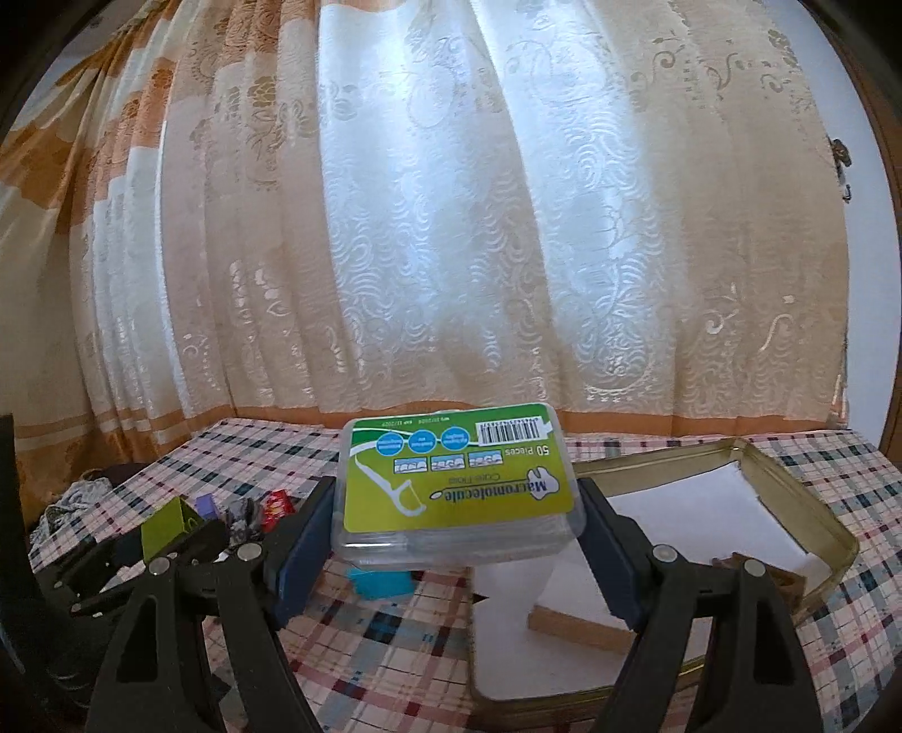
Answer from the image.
Let me know the length of the green label. Answer in inches. Tell me briefly. Answer: Maybe 3in.
What depth would a depth sensor at the camera report for the green label, in inches? Tell me briefly. Answer: Roughly 4in from the viewpoint.
